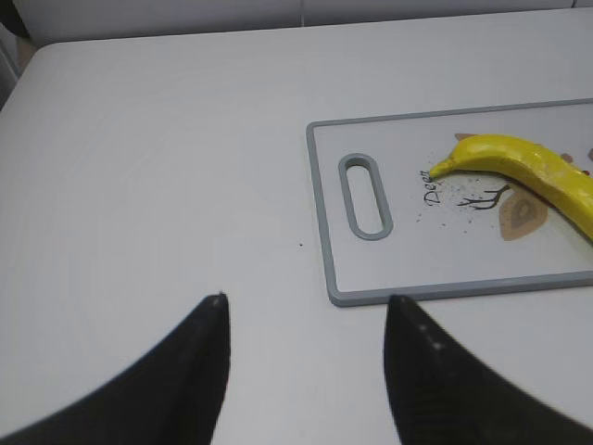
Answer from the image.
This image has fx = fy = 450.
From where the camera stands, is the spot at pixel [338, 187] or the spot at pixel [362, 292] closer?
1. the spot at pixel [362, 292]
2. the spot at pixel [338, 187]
1.

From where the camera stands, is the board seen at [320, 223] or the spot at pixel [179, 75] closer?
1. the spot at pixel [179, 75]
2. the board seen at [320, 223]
2.

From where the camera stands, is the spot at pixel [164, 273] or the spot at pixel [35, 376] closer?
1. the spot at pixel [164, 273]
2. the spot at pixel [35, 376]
2.

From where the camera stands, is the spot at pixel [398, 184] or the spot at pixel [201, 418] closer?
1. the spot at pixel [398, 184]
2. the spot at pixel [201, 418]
2.

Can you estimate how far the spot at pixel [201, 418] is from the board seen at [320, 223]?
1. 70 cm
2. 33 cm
2.

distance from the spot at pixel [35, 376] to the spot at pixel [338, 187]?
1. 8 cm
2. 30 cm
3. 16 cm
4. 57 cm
2.

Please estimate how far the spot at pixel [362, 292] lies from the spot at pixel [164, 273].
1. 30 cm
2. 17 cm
2.

